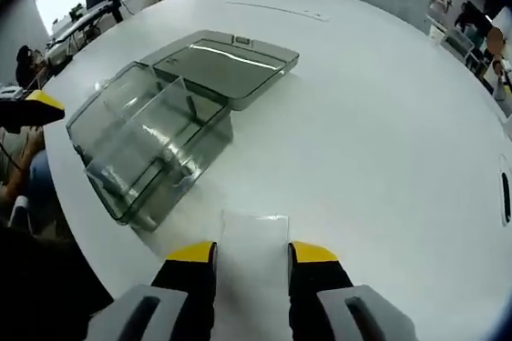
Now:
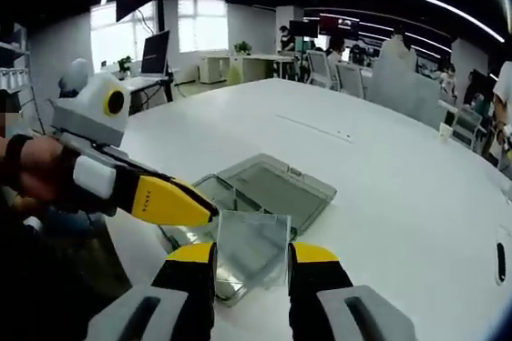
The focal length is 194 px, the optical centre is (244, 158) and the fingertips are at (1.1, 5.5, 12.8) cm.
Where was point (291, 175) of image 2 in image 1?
[237, 46]
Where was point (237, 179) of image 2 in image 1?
[167, 61]
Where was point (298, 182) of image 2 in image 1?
[246, 52]
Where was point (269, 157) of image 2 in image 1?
[211, 33]
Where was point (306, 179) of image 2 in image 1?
[256, 46]
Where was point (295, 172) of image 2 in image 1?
[242, 40]
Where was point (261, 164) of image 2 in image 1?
[201, 42]
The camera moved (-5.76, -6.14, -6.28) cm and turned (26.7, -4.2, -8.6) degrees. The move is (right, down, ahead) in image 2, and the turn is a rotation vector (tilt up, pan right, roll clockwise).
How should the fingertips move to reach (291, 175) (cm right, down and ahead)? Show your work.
Same point in image 1: (237, 46)
Lens distortion: large, but it has little effect on this depth
With the camera's turn undone = (237, 46) rotated by (-26.7, 4.2, 8.6) degrees = (260, 148)
Parallax in x = 260 - 291 = -31 px
Pixels from centre = 260 - 244 = 16 px
Depth = (focal length × move right - pixels from centre × move ahead) / parallax = (194 × (-5.76) - 16 × (-6.28)) / (-31) = (-1117.44 - (-100.48)) / (-31) = -1016.96 / (-31) = 32.8 cm
Right of the camera = (x - centre x) × depth / focal length = (291 - 244) × 32.8 / 194 = 7.9 cm
Down from the camera = (y - centre y) × depth / focal length = (175 - 158) × 32.8 / 194 = 2.9 cm
Offset = (right, down, depth) - fingertips = (7.9, 2.9, 32.8) - (1.1, 5.5, 12.8) = (6.8, -2.6, 20.0) cm
Would the fingertips close on that exact spot? no
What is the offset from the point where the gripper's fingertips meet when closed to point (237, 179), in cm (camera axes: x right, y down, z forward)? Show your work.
Same point in image 1: (167, 61)
Lens distortion: too large to triangulate
Depth by eye ≈ 31.5 cm
Right of the camera = (x - centre x) × depth / focal length = (237 - 244) × 31.5 / 194 = -1.1 cm
Down from the camera = (y - centre y) × depth / focal length = (179 - 158) × 31.5 / 194 = 3.4 cm
Offset = (right, down, depth) - fingertips = (-1.1, 3.4, 31.5) - (1.1, 5.5, 12.8) = (-2.2, -2.1, 18.7) cm
Would the fingertips close on that exact spot? no
